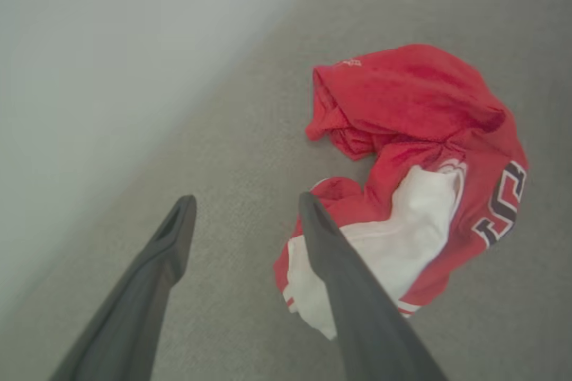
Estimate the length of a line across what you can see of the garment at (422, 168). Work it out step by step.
Real size ~ 19.5 cm
Opposite edges: (343, 61), (483, 250)
Size in the image = sqrt((483 - 343)**2 + (250 - 61)**2) = 235 px
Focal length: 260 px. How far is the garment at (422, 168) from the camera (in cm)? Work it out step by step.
Distance = focal length * real size / size in the image = 260 * 19.5 / 235 = 21.6 cm
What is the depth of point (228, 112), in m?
0.349
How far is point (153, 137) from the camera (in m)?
0.496
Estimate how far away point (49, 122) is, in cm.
36.6
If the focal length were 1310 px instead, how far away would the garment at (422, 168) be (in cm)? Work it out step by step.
Distance = focal length * real size / size in the image = 1310 * 19.5 / 235 = 108.7 cm
